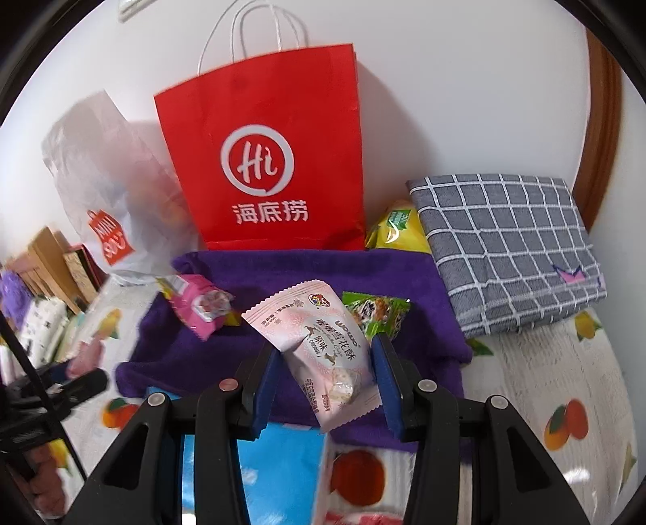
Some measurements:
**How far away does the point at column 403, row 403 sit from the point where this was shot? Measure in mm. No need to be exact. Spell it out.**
Sixty-nine millimetres

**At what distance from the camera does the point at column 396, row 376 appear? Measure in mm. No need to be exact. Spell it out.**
Eighty-two millimetres

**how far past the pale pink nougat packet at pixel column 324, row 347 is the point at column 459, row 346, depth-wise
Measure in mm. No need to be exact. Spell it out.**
Eighty-four millimetres

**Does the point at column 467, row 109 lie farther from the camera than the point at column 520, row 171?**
No

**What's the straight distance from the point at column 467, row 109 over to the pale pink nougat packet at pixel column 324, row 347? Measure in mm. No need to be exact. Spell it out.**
Three hundred seventy-two millimetres

